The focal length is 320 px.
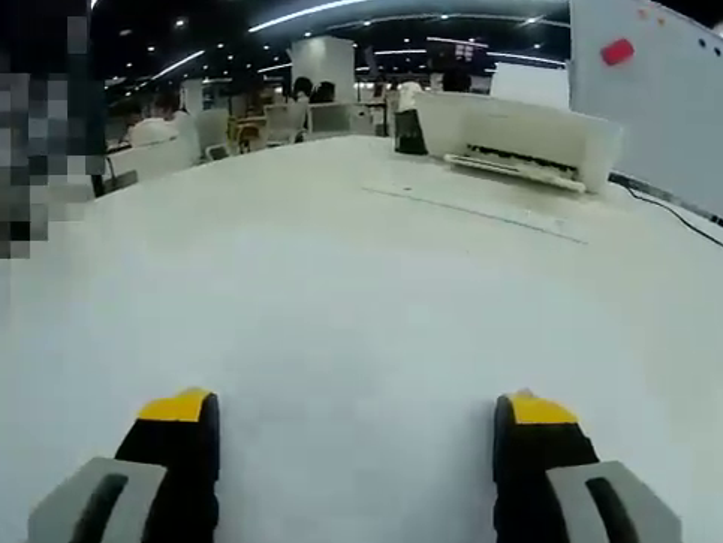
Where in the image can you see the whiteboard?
(677, 105)

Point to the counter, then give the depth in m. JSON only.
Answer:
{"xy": [357, 284], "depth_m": 0.210}

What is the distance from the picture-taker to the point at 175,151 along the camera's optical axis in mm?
1634

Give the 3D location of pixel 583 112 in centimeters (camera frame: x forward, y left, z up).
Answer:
(63.0, -61.7, 43.0)

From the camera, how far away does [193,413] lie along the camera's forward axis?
8.6cm

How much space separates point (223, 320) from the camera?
0.173 m

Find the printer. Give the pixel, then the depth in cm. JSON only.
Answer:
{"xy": [512, 139], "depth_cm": 53.9}

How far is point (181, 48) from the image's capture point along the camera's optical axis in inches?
140.18

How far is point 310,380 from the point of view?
137 millimetres

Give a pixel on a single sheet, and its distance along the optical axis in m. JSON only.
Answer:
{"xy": [475, 207], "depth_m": 0.361}

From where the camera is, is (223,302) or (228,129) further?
(228,129)

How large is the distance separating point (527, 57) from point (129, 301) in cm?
565.2

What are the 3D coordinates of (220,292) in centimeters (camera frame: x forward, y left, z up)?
(19.8, 9.5, -1.5)

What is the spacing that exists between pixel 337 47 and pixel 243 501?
6177mm

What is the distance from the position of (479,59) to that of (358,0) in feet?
6.849

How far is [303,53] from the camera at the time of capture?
14.681 ft

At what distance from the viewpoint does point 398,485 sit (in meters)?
0.093

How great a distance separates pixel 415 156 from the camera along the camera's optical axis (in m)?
0.674

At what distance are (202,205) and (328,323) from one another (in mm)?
290

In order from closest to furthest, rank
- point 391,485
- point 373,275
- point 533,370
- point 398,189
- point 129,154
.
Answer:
point 391,485, point 533,370, point 373,275, point 398,189, point 129,154

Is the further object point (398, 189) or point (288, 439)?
point (398, 189)
